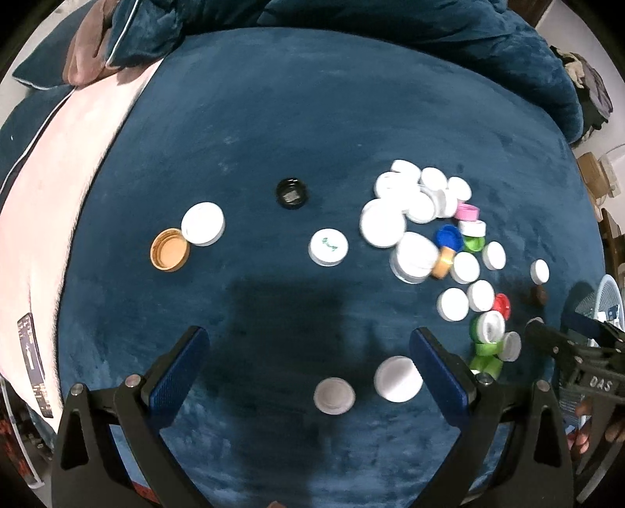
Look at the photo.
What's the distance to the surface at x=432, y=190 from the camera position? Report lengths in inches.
About 8.0 in from the camera.
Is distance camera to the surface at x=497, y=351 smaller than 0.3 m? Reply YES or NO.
YES
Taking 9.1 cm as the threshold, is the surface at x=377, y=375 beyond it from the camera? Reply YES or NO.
YES
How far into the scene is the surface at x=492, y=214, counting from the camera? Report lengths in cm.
It's about 21.1 cm away.
